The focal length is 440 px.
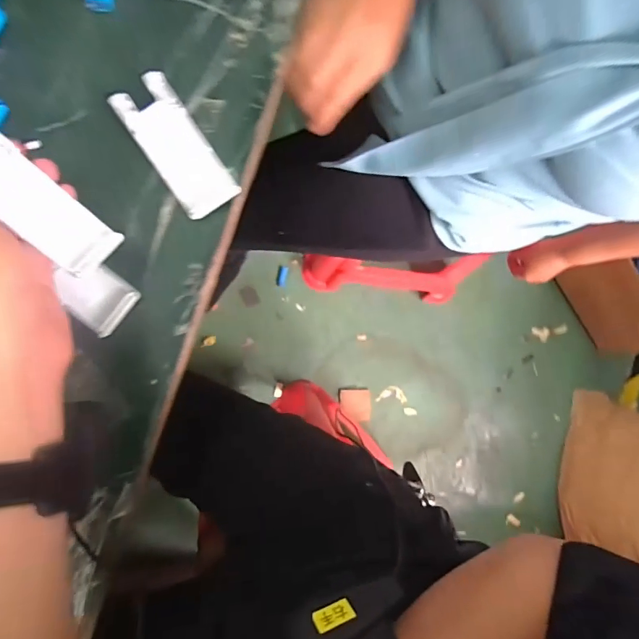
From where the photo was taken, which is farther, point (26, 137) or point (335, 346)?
point (335, 346)

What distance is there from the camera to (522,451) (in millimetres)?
1176

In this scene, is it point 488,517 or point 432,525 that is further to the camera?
point 488,517

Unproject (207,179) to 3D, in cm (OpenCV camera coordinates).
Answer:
(-8.3, -10.0, 33.2)

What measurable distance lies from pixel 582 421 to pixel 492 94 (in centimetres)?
108.2

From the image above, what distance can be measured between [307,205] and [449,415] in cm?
81.7

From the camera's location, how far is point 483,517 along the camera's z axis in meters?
1.143

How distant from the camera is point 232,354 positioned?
1.098 meters

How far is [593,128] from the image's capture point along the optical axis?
0.326m

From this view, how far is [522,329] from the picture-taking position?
120.0cm

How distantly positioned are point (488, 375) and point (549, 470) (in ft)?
1.033

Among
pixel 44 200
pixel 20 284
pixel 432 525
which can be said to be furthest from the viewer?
pixel 432 525

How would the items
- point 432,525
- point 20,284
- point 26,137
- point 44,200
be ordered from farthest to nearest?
point 432,525
point 26,137
point 44,200
point 20,284

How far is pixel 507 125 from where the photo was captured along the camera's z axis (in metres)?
0.365

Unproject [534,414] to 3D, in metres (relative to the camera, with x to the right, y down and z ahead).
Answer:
(0.585, 0.268, 1.192)

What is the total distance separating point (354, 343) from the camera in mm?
1131

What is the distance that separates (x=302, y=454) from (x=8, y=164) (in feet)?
1.281

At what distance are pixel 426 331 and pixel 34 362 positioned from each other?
1030 millimetres

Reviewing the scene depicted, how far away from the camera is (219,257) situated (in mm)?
341

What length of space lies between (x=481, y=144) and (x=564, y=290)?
103.4 cm

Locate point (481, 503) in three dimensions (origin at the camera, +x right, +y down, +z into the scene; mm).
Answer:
(435, 502, 1149)

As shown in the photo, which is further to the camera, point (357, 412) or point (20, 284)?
point (357, 412)

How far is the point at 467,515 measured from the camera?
1144 mm
